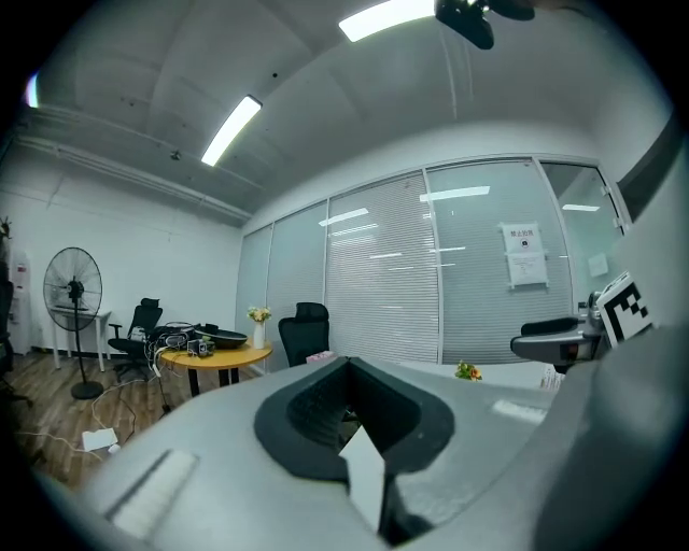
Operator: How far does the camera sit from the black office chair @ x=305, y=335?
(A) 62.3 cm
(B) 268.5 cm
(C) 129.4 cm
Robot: (C)
